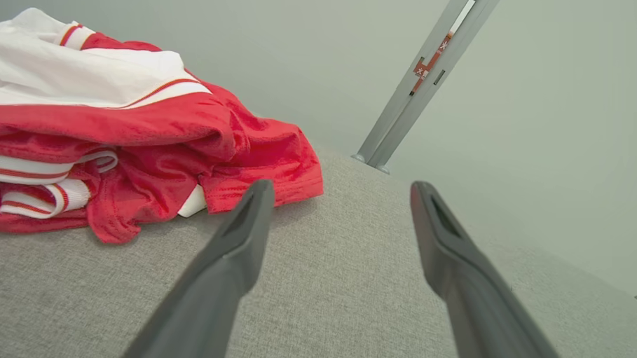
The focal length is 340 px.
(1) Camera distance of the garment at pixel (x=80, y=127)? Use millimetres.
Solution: 202 mm
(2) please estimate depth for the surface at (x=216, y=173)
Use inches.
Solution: 11.0 in
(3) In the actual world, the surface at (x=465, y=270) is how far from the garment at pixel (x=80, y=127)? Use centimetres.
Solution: 22.0 cm
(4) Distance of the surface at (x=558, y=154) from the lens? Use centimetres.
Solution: 77.8 cm
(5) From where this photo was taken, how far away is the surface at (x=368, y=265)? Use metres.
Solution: 0.323 m
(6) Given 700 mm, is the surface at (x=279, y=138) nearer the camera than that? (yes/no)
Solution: yes
